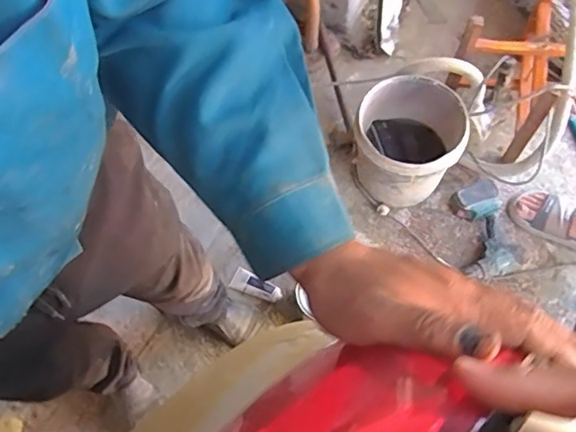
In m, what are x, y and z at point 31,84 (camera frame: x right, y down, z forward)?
(-0.116, -0.060, 0.248)

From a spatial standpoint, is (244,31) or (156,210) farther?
(156,210)

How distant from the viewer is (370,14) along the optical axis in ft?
5.671

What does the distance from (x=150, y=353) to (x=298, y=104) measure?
3.623ft

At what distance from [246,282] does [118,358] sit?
15.20 inches

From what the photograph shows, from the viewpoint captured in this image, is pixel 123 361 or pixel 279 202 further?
pixel 123 361

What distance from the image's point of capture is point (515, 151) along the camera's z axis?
147.0 centimetres

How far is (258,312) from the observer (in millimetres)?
1354

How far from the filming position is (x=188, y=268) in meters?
0.884

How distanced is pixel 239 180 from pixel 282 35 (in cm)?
11.0

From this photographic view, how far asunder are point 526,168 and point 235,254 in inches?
31.03

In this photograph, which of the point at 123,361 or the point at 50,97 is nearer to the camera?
the point at 50,97

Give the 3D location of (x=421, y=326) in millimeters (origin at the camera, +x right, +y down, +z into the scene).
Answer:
(73, 61, 300)

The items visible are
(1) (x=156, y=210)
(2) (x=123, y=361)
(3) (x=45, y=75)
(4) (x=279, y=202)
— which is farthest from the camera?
(2) (x=123, y=361)

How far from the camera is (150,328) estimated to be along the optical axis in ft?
4.575

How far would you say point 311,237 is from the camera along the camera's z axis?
360 millimetres

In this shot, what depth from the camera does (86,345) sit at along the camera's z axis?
100.2 centimetres

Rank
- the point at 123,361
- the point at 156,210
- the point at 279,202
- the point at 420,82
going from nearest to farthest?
the point at 279,202, the point at 156,210, the point at 123,361, the point at 420,82

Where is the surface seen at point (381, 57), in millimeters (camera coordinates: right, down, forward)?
(283, -483, 1666)

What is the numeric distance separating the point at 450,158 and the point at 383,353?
976 mm

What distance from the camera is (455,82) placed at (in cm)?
141.6

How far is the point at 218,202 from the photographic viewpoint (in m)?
0.386

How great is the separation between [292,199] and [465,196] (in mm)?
1144
